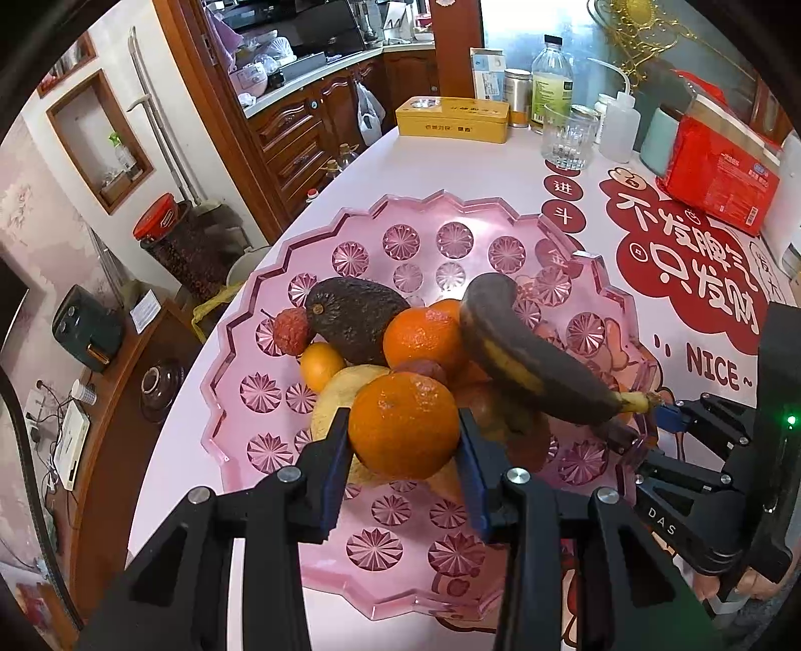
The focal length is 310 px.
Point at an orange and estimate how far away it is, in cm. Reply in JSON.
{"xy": [404, 416], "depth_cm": 9.6}
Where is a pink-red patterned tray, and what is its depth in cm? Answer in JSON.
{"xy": [401, 550], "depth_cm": 13.3}
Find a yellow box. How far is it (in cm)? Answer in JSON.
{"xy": [463, 118], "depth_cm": 37.9}
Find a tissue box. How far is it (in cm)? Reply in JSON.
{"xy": [482, 84], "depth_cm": 40.9}
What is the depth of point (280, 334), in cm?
19.3
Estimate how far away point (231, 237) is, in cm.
115.9
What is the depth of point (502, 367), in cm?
12.9
